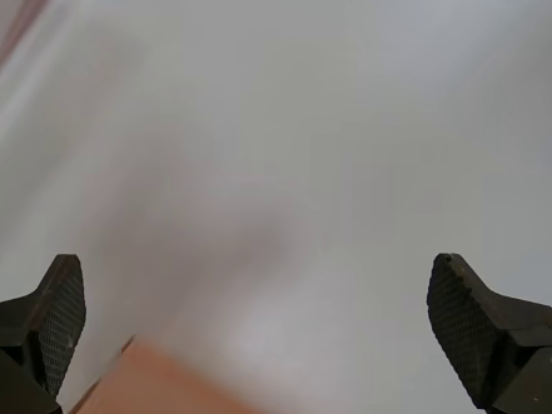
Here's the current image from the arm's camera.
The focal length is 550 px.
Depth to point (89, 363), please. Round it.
38 cm.
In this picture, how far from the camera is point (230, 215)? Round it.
41 cm.
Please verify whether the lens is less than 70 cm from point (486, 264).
Yes.
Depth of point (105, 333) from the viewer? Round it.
38 cm.
